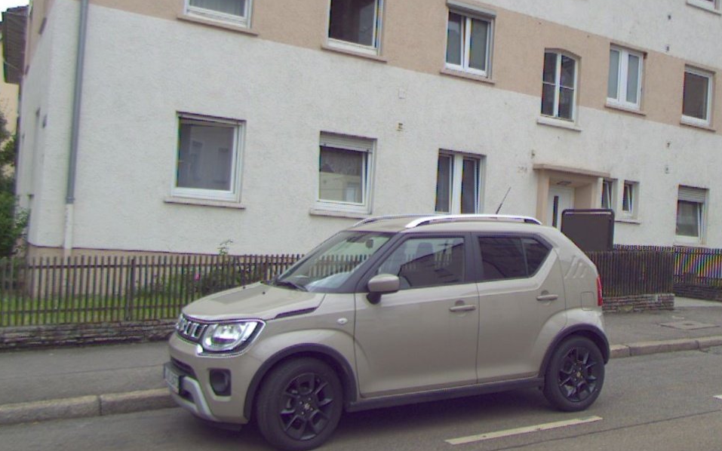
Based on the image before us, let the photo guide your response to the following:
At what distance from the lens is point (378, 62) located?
14077 mm

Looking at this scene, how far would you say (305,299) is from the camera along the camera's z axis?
204 inches

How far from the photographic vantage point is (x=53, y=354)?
7.47 m

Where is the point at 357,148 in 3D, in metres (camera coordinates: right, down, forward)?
(-0.05, -1.43, 14.26)

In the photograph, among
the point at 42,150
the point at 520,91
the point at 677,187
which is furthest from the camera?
the point at 677,187

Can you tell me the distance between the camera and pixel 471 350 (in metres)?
5.63

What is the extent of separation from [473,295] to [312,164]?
327 inches

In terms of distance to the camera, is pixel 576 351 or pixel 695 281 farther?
pixel 695 281

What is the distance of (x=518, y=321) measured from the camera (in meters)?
5.83

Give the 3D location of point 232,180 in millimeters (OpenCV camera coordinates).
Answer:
(-2170, -749, 13020)

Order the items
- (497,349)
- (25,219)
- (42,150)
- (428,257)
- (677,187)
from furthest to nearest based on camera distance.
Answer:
(677,187)
(25,219)
(42,150)
(428,257)
(497,349)

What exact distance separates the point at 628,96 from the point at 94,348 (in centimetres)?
1374

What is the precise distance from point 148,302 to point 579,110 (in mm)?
10709

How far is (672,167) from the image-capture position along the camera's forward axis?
17.8 meters

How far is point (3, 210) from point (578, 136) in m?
11.6

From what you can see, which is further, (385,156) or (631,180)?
(631,180)

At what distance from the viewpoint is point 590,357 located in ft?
20.4

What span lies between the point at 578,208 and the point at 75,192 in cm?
858

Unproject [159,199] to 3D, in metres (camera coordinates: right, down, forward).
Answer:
(-3.24, -0.41, 12.40)

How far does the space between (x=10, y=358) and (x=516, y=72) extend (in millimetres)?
11433

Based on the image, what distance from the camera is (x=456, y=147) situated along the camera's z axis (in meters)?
15.1

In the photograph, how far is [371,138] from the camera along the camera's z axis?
14124 mm

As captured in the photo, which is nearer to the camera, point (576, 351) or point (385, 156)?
point (576, 351)
